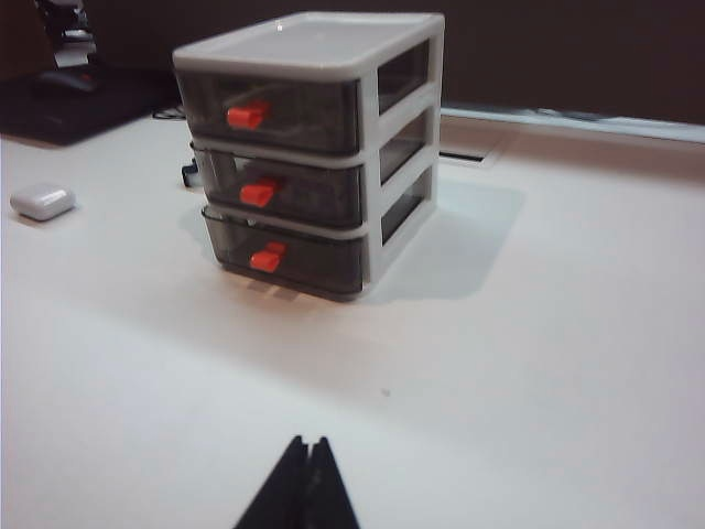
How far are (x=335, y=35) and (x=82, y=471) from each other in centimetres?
29.8

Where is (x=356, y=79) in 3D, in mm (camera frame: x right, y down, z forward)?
(-1, -101, 276)

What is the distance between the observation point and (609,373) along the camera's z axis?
0.291m

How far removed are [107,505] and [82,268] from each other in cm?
23.3

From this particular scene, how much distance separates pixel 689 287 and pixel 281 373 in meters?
0.288

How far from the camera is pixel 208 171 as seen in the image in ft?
1.136

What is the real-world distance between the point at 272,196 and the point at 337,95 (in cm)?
8.7

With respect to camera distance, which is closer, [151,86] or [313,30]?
[313,30]

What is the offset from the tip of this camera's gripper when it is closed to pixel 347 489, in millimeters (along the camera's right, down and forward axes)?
(4, 70, 142)

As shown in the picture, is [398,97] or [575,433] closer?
[575,433]

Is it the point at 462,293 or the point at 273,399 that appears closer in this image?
the point at 273,399

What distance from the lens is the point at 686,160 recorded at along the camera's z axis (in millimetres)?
528

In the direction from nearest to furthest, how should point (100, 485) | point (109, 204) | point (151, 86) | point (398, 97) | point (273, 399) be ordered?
point (100, 485)
point (273, 399)
point (398, 97)
point (109, 204)
point (151, 86)

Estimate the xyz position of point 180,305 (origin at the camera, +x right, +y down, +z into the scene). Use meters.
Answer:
(-0.129, 0.031, 0.363)

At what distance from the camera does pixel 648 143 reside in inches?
22.37

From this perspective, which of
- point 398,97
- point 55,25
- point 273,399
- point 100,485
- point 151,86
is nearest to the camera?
point 100,485

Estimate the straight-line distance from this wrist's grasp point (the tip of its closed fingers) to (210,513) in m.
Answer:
0.167

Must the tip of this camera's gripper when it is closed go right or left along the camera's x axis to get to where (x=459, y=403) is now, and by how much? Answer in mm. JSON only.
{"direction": "right", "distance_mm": 65}

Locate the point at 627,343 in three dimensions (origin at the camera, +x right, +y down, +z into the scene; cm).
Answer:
(16.5, 5.0, 31.0)

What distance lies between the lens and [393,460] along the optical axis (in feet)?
0.819

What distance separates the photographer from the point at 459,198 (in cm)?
48.2

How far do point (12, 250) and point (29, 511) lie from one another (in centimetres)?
28.4

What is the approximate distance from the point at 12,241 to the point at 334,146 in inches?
13.58

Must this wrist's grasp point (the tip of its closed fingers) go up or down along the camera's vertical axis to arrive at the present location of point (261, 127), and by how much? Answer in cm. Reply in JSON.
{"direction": "up", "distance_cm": 11.9}

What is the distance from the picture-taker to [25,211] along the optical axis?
1.580 ft

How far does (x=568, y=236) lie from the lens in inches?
16.34

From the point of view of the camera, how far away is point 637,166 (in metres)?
0.519
